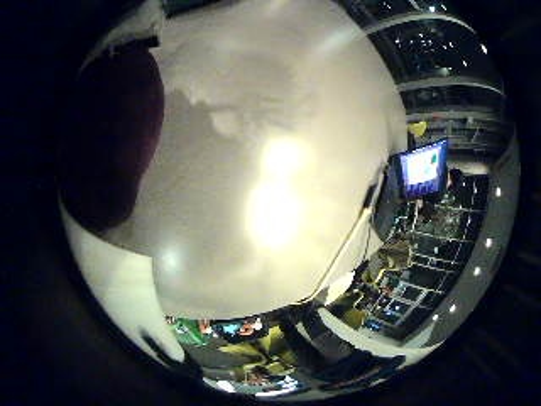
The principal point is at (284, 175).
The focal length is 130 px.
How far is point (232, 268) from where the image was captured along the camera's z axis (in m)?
0.11

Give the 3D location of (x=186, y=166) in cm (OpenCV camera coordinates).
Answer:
(-8.6, -0.3, 9.1)

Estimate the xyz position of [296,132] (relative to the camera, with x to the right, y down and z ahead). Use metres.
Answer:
(0.012, -0.045, 0.152)

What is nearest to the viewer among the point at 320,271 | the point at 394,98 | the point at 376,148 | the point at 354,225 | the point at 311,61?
the point at 311,61

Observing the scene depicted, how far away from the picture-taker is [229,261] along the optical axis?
4.38 inches

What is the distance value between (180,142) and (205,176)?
3.7 centimetres

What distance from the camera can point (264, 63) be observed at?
4.79 inches

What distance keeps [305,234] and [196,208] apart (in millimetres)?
141

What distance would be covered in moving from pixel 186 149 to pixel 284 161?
0.327ft

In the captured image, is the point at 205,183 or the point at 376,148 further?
the point at 376,148

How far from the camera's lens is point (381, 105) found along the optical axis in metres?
0.34

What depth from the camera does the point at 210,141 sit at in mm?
101

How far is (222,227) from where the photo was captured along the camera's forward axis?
109mm

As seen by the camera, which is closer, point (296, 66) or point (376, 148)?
point (296, 66)

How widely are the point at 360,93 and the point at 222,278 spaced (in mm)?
423

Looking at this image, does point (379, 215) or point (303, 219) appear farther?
point (379, 215)

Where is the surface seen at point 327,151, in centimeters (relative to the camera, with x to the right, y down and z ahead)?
(6.0, -2.7, 18.4)

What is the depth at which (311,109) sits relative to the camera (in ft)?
0.54

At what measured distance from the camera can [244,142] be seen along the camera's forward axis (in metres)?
0.12

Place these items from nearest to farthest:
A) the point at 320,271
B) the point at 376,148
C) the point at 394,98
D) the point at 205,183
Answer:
the point at 205,183
the point at 320,271
the point at 376,148
the point at 394,98

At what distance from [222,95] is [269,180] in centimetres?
9.8

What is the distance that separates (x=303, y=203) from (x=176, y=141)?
6.14 inches

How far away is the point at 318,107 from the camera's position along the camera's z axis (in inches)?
6.75
